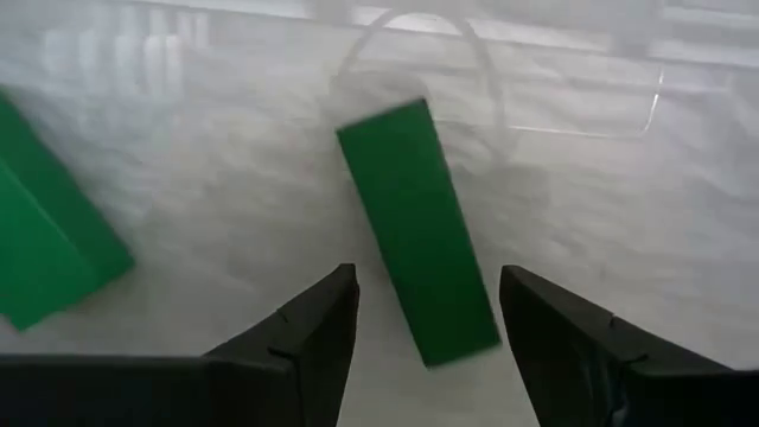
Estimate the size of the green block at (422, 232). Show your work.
Physical size: about 7.4 cm
Edges: (380, 115), (466, 355)
Apparent size = sqrt((466 - 380)^2 + (355 - 115)^2) = 255 px
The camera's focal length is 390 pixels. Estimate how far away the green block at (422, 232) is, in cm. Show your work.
Distance from the camera = focal length * physical size / apparent size = 390 * 7.4 / 255 = 11.3 cm
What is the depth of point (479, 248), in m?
0.13
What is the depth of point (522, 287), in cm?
8.8
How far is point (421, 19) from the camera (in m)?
0.11
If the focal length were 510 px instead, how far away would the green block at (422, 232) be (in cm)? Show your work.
Distance from the camera = focal length * physical size / apparent size = 510 * 7.4 / 255 = 14.8 cm
